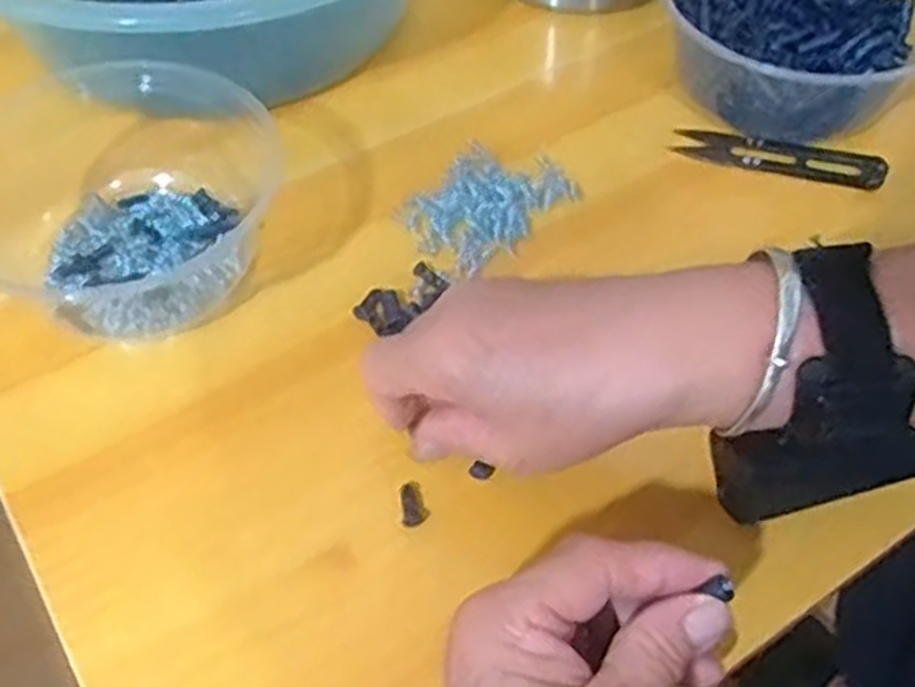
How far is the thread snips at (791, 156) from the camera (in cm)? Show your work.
Edge pixels: (670, 146), (884, 181)
Real size ≈ 10.7 cm
Size in pixels = √((884 - 670)² + (181 - 146)²) = 217 px
Focal length ≈ 940 px
Distance from the camera = focal length · real size / size in pixels = 940 · 10.7 / 217 = 46.4 cm
